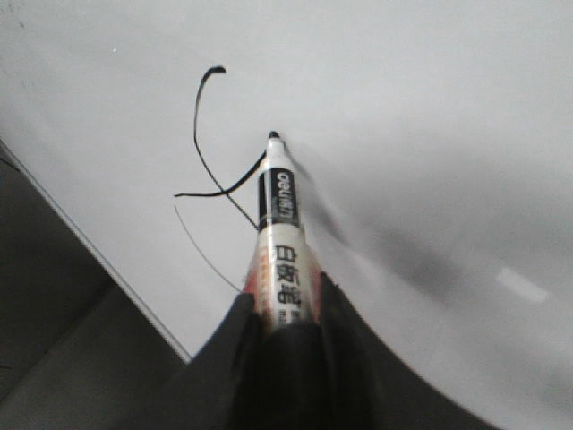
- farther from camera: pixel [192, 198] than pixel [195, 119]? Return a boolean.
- true
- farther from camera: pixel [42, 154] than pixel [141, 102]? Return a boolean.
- true
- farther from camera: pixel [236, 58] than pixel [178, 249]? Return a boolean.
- false
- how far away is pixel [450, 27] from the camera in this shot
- 12.2cm
